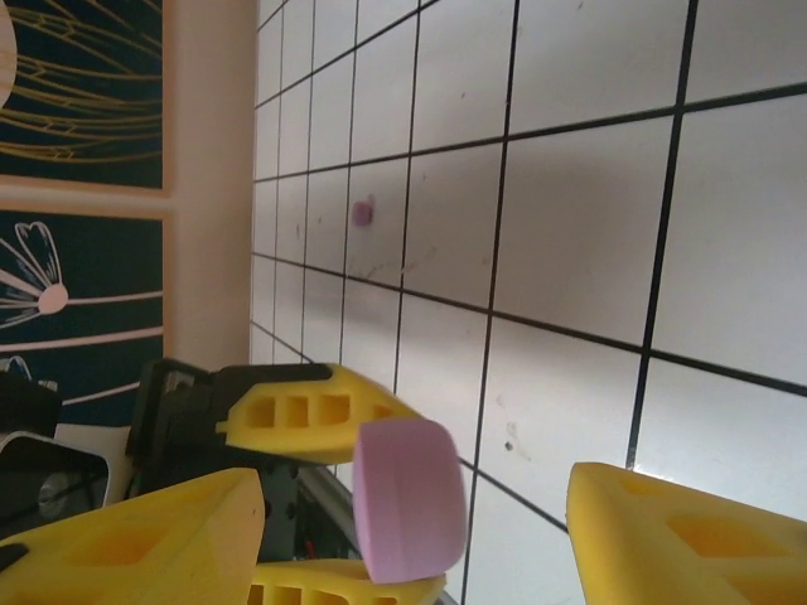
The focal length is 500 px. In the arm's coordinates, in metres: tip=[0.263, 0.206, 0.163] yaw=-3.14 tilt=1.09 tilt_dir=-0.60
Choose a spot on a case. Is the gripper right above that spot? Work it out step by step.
Case: at (406, 498)
Where the gripper would land: (778, 413)
Gap right in the picture ≈ -0.023 m
Gap up in the picture ≈ -0.009 m
Picture right, in the arm's axes = (cos(yaw), sin(yaw)) = (cos(-3.14), sin(-3.14)) = (-1.000, -0.002)
Picture up, in the arm's axes = (-sin(yaw), cos(yaw)) = (0.002, -1.000)
Move = gap right × picture right + gap up × picture up = -0.023 × (-1.000, -0.002) + (-0.009) × (0.002, -1.000) = (0.023, 0.009) m
New position = tip + move = (0.263, 0.206) + (0.023, 0.009) = (0.286, 0.215) m
Distance to move = √(0.023² + 0.009²) = 0.025 m
Lined up (within 0.02 m)? 0.025 ≥ 0.02, so no
